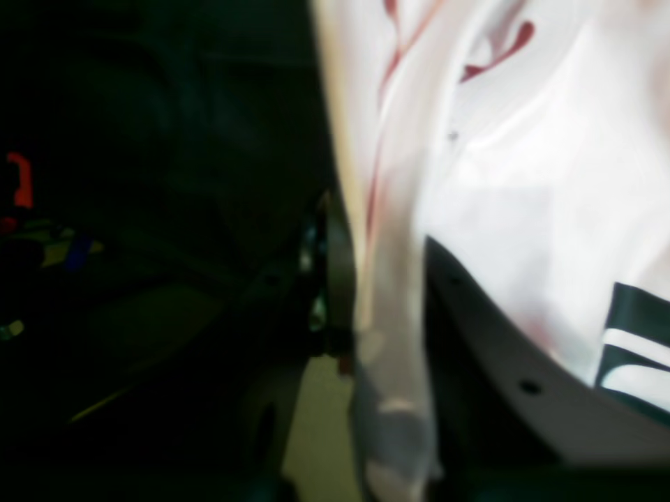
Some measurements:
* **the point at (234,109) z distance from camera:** 24.4 centimeters
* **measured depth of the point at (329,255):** 9.1 centimeters
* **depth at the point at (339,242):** 9.2 centimeters
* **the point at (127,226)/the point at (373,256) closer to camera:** the point at (373,256)
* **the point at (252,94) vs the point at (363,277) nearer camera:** the point at (363,277)
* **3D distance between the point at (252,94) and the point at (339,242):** 17.5 centimeters
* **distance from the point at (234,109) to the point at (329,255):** 18.7 centimeters
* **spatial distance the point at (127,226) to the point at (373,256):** 31.7 centimeters
